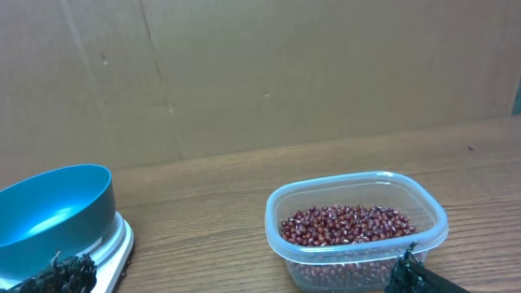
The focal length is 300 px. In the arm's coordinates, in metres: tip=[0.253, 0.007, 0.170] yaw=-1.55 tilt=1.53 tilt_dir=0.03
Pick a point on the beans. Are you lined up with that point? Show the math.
Beans: pixel (344, 225)
Going straight down, the gripper lands: below the picture
Error right in the picture ≈ 0.081 m
Error up in the picture ≈ 0.180 m
Picture right, in the arm's axes = (cos(yaw), sin(yaw)) = (cos(-1.55), sin(-1.55)) = (0.021, -1.000)
Picture up, in the arm's axes = (-sin(yaw), cos(yaw)) = (1.000, 0.021)
Move = error right × picture right + error up × picture up = 0.081 × (0.021, -1.000) + 0.180 × (1.000, 0.021) = (0.182, -0.077) m
Goal = tip + move = (0.253, 0.007) + (0.182, -0.077) = (0.435, -0.070) m
Length of the move = √(0.182² + (-0.077)²) = 0.198 m
Lined up (within 0.02 m)? 0.198 ≥ 0.02, so no
